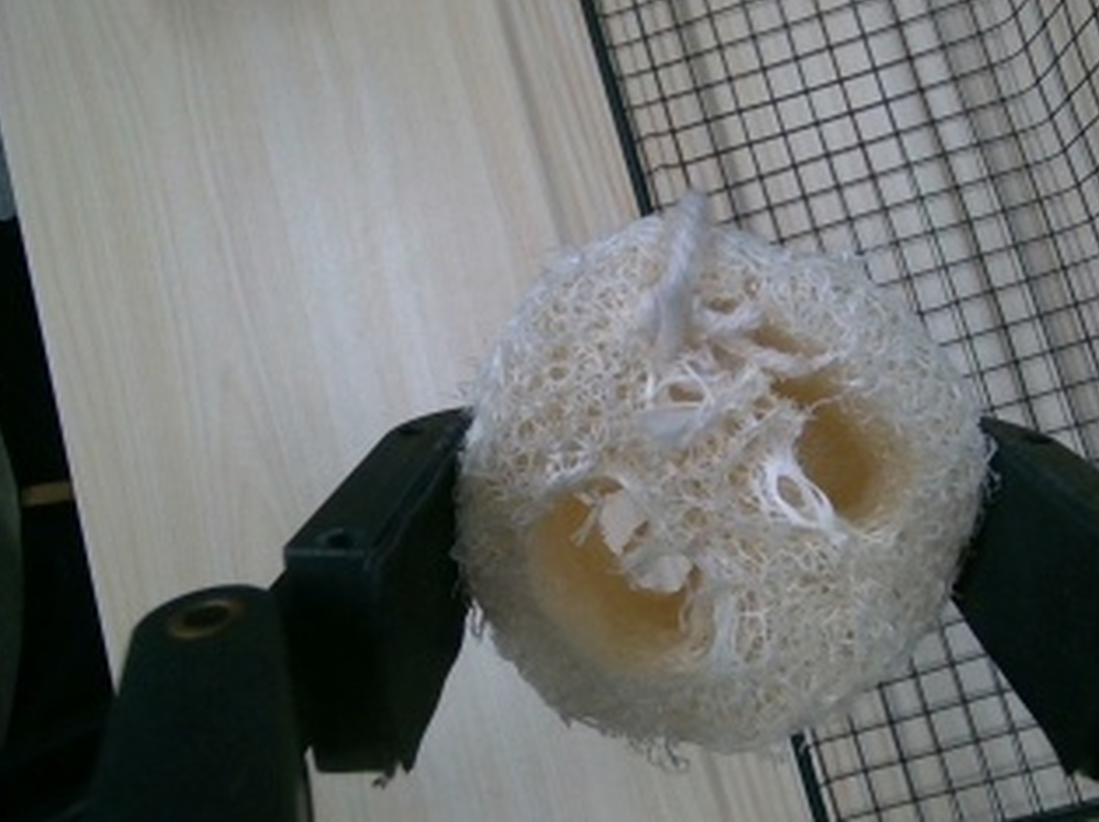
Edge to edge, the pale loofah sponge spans fifty-one millimetres.
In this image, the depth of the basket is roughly two hundred seventy millimetres.
